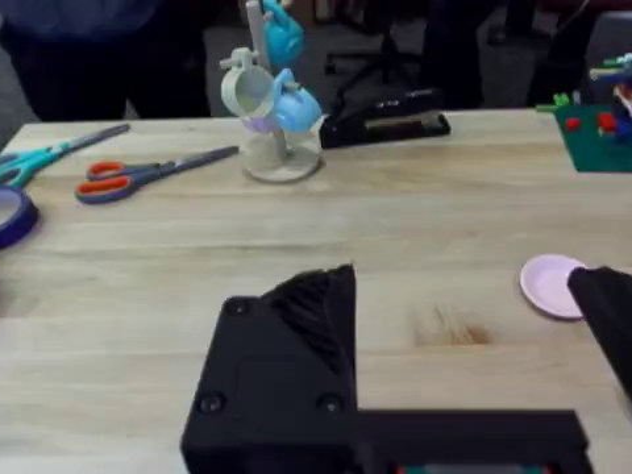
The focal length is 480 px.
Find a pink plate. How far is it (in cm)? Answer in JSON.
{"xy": [544, 277], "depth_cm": 49.2}
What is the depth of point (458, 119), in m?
0.703
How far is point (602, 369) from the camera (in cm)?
42.6
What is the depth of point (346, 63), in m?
2.538
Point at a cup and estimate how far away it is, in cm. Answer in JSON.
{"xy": [298, 111], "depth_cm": 54.3}
